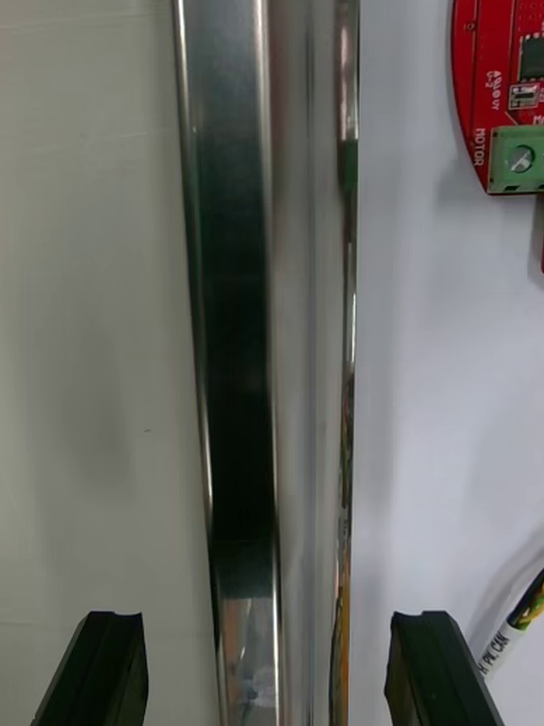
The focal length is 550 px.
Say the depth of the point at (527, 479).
roughly 11.4 centimeters
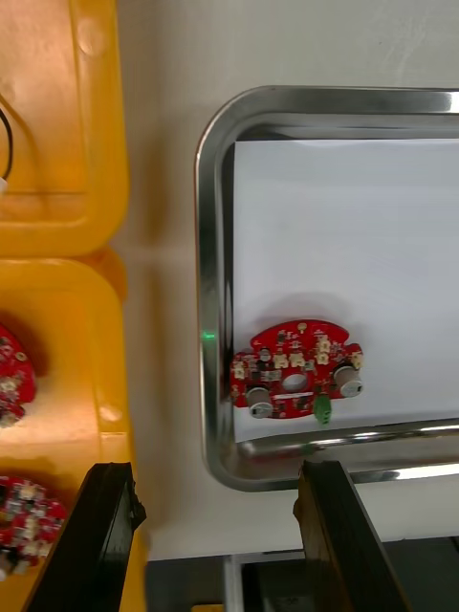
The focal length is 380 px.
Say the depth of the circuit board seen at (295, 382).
roughly 26.6 centimeters
